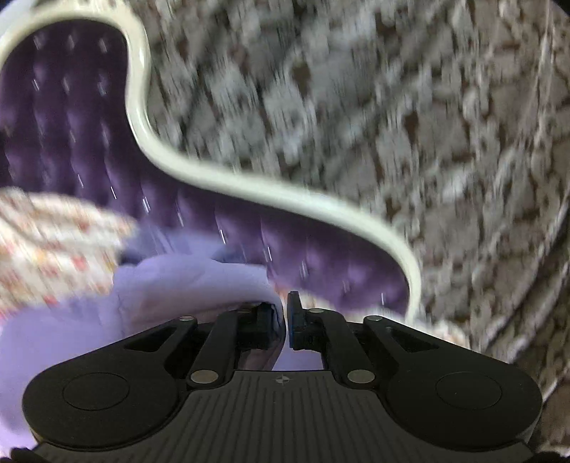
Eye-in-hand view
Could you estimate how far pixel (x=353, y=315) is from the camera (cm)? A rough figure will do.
53 cm
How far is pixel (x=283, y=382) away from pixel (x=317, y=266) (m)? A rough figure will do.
0.46 m
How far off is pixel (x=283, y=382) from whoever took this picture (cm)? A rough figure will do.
6 cm
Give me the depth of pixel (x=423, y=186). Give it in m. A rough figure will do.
0.50 m
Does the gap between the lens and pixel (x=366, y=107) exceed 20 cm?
Yes
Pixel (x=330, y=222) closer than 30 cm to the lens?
No
